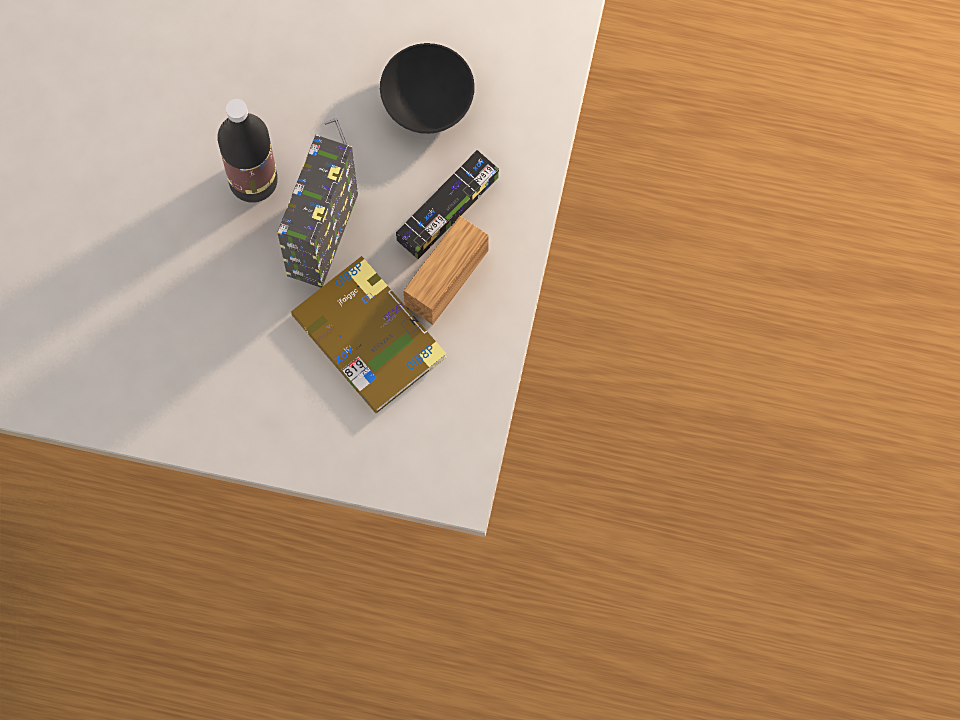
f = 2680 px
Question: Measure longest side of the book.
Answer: 0.7 ft

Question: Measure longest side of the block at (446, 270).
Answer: 0.5 ft

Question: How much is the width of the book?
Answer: 0.5 ft

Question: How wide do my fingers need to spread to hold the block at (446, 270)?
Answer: 0.2 ft

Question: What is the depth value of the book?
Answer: 13.3 ft

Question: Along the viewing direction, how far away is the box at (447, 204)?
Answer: 13.4 ft

